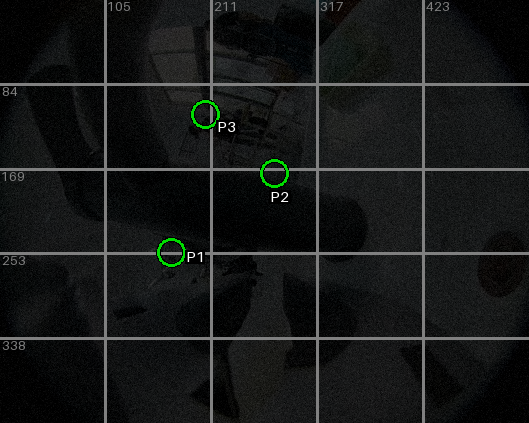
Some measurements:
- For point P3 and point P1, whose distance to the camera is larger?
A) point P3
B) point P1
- B)
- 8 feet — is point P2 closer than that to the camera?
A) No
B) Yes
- B)
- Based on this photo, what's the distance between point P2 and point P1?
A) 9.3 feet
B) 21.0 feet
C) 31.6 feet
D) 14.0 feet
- B)
